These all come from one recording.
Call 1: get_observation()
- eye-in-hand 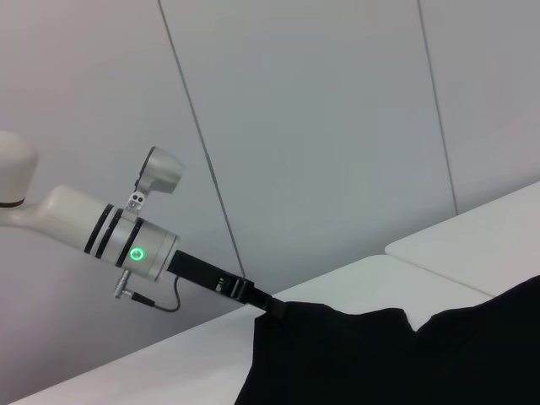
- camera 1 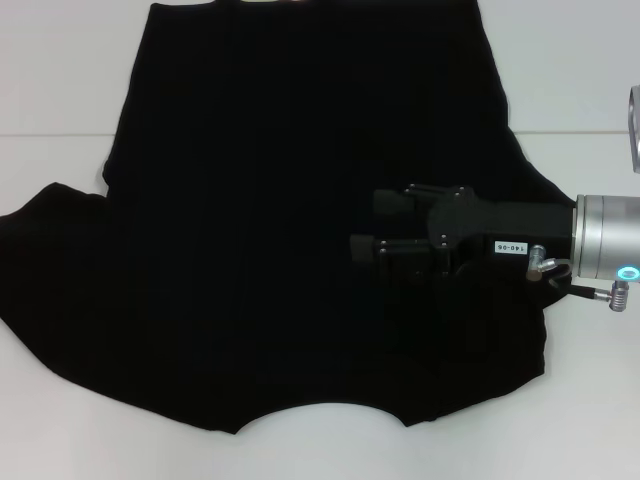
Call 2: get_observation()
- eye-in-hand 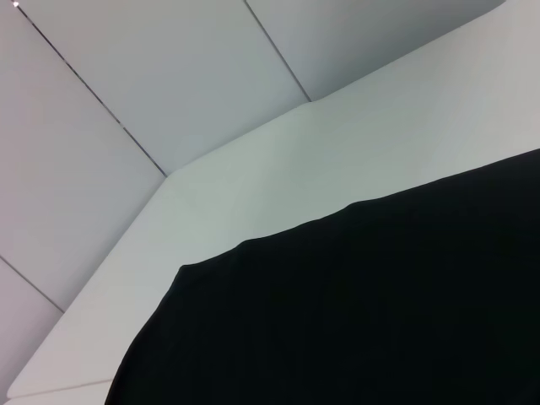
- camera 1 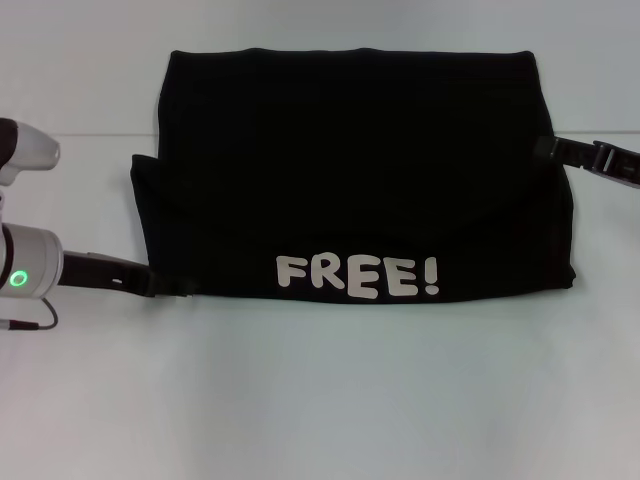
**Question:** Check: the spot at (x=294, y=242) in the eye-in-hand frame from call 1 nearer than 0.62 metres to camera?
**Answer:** no

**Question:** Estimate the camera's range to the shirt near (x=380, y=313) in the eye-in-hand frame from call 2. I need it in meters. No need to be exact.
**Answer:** 0.42

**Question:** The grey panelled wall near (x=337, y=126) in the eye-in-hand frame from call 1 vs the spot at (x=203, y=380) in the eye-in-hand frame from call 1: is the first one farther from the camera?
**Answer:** yes

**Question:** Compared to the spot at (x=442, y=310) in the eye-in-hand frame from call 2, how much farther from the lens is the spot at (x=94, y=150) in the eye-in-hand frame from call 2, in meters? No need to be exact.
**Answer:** 0.67

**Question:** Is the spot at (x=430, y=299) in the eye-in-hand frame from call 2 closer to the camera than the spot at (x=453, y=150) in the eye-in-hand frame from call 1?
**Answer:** yes

